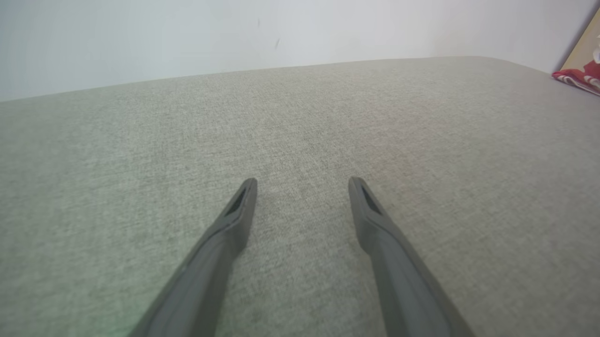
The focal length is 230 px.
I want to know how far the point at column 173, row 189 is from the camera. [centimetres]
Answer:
10.9 centimetres.
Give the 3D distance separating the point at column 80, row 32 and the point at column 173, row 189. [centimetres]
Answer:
42.4 centimetres.
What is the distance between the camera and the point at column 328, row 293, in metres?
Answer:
0.082 metres.
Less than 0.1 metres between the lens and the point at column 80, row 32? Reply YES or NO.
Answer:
NO.
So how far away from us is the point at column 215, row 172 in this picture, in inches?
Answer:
4.7 inches.
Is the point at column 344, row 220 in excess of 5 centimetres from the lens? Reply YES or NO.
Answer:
YES.
